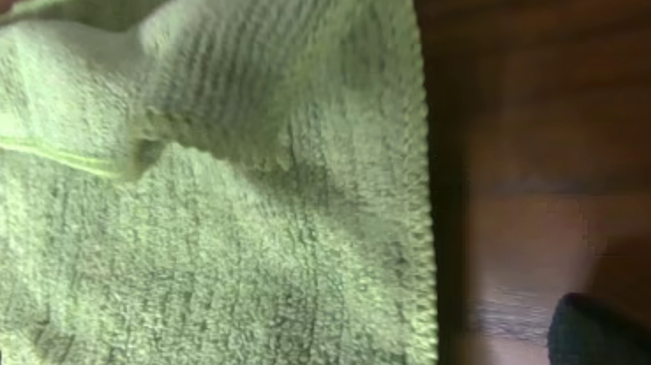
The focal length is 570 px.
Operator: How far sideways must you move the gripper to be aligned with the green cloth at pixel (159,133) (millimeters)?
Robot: left 19 mm
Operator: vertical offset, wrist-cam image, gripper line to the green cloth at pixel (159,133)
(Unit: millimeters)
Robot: up 27 mm
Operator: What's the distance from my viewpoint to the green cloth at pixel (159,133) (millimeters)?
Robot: about 107 mm
